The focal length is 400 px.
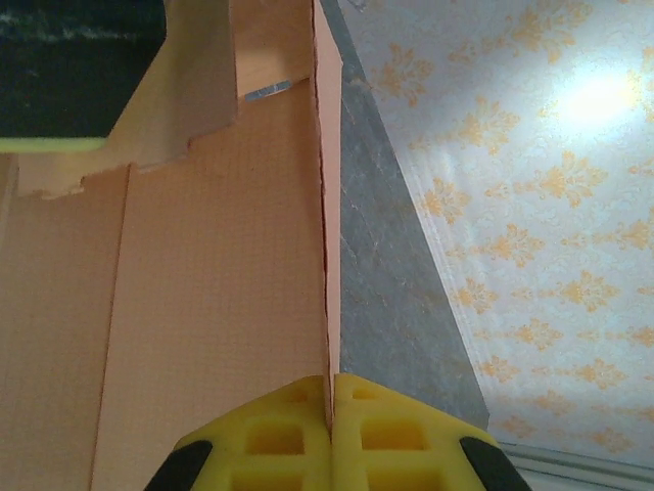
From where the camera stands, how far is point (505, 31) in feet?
1.072

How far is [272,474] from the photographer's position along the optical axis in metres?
0.058

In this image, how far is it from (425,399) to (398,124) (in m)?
0.298

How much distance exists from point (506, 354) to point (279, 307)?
513mm

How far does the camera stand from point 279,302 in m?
0.129

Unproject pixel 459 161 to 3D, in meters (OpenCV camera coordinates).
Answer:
(0.132, -0.083, 0.410)

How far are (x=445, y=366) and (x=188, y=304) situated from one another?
1.405 feet

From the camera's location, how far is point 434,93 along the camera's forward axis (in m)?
0.380

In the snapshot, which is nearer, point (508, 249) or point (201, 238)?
point (201, 238)

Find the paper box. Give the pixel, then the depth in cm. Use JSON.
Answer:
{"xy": [215, 286], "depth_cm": 13.5}

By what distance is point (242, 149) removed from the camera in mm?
137

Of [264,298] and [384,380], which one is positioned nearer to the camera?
[264,298]

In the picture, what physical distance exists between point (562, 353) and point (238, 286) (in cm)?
51.5

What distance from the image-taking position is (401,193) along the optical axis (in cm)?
43.6

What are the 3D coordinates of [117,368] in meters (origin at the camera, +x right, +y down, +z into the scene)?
(-0.076, 0.045, 0.140)

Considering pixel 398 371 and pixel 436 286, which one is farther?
pixel 436 286

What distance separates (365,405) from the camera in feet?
0.243

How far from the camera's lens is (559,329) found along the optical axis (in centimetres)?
49.0
